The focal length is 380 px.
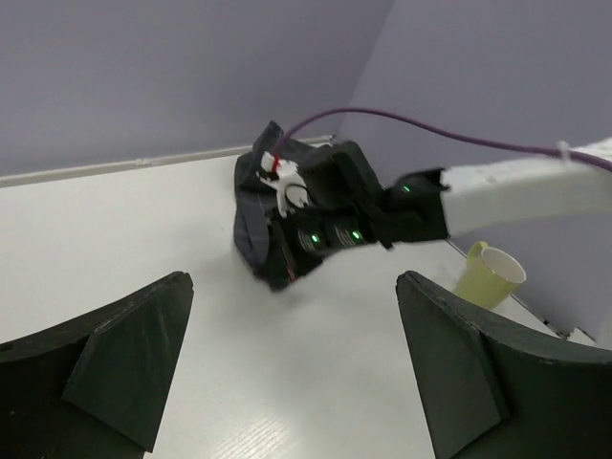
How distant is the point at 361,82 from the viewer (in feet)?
3.139

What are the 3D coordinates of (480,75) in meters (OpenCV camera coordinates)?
(0.350, -0.326, 0.756)

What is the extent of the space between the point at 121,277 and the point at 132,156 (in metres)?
0.299

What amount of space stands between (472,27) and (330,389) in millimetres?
734

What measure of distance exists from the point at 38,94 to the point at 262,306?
1.446 feet

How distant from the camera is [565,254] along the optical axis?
0.728 m

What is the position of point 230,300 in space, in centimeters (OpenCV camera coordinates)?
(-10.8, 9.2, 52.1)

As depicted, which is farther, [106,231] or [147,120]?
[147,120]

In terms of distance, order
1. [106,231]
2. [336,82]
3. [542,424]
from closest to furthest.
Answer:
1. [542,424]
2. [106,231]
3. [336,82]

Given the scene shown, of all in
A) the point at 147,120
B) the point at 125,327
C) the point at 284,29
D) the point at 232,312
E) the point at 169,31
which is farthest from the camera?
the point at 284,29

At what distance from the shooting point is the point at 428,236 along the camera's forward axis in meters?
0.395

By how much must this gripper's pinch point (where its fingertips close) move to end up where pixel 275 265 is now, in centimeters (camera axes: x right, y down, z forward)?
(-4.1, 2.7, 38.6)

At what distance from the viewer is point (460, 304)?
0.104 metres

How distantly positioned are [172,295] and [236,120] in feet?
2.379

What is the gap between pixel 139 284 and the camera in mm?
491

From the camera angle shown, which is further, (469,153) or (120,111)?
(469,153)

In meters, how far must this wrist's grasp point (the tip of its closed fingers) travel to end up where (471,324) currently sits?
0.075

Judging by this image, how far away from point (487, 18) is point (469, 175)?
20.71 inches

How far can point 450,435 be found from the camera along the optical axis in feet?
0.320

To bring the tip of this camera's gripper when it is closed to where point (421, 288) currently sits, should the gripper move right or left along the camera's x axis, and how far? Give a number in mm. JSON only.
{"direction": "right", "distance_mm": 43}

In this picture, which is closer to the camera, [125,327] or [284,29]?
[125,327]

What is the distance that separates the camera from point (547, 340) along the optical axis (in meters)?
0.078

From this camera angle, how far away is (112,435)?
0.091 meters

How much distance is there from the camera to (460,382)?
0.090 metres

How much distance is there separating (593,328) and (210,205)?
772 mm

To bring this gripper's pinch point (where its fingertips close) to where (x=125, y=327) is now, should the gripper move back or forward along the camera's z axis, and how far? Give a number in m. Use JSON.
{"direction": "back", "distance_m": 0.052}

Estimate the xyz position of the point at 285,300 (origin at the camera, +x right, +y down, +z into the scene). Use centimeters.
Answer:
(-3.5, 9.8, 55.6)
